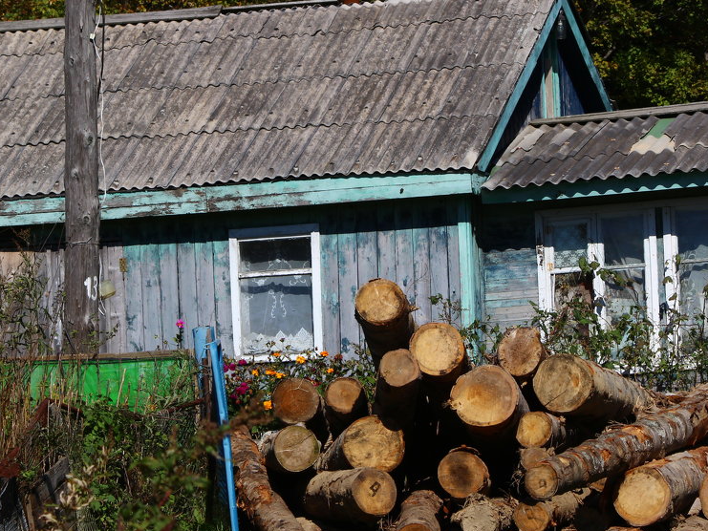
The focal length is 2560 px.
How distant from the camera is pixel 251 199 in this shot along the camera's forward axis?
25.4 meters

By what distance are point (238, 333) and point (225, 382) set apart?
10.2 ft

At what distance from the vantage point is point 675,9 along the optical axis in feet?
174

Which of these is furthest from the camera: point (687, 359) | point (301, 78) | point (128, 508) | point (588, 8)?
point (588, 8)

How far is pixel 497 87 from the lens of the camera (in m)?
26.3

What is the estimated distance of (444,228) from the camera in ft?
82.6

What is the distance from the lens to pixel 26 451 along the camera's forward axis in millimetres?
16522

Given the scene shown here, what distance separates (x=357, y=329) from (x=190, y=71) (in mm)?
5580

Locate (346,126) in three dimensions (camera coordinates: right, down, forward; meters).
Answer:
(-0.08, -1.44, 26.49)

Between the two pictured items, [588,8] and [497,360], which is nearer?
[497,360]

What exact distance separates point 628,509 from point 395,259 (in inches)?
402

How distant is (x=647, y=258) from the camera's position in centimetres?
2478

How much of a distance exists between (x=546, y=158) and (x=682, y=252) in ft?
5.62

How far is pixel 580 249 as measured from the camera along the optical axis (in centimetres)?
2541

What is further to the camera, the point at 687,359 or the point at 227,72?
the point at 227,72

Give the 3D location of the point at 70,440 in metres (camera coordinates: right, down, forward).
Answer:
(-1.89, 1.17, 17.07)

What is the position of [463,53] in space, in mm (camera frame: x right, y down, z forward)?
(1198, -2307, 27850)

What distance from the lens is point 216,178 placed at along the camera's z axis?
25.6 meters

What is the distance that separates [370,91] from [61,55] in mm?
5214

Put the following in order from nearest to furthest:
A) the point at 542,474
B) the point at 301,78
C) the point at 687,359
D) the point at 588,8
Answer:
the point at 542,474, the point at 687,359, the point at 301,78, the point at 588,8

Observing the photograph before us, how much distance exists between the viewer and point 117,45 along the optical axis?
31.3 meters

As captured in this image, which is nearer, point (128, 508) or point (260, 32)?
point (128, 508)

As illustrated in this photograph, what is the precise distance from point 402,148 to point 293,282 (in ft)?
6.32
